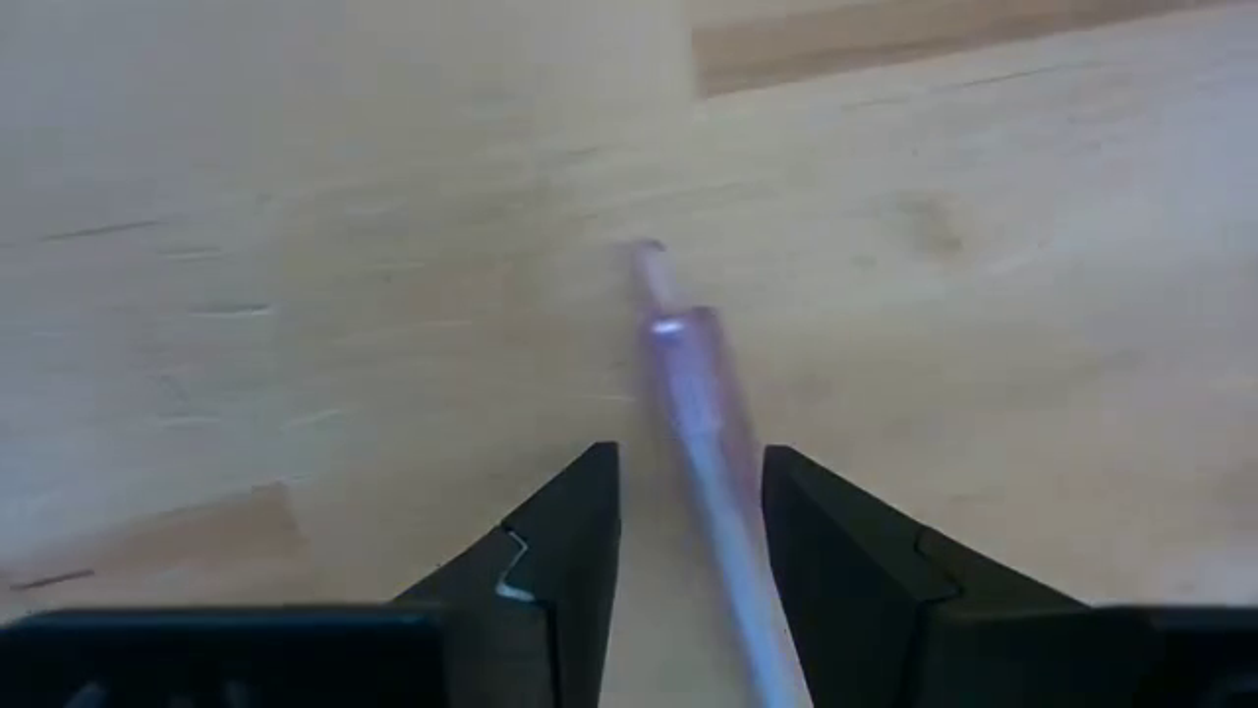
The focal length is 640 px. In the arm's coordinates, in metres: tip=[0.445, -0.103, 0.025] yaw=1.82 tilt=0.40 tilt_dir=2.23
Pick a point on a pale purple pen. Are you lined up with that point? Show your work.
Pale purple pen: at (688, 396)
Spot straight below the gripper: (644, 432)
Offset right in the image ≈ 0.009 m
Offset up in the image ≈ 0.007 m
Image right, in the arm's axes = (cos(yaw), sin(yaw)) = (cos(1.82), sin(1.82)) = (-0.247, 0.969)
Image up, in the arm's axes = (-sin(yaw), cos(yaw)) = (-0.969, -0.247)
Move = offset right × image right + offset up × image up = 0.009 × (-0.247, 0.969) + 0.007 × (-0.969, -0.247) = (-0.009, 0.007) m
Goal = tip + move = (0.445, -0.103) + (-0.009, 0.007) = (0.436, -0.096) m
Length of the move = √((-0.009)² + 0.007²) = 0.011 m
Lined up (within 0.02 m)? 0.011 < 0.02, so yes
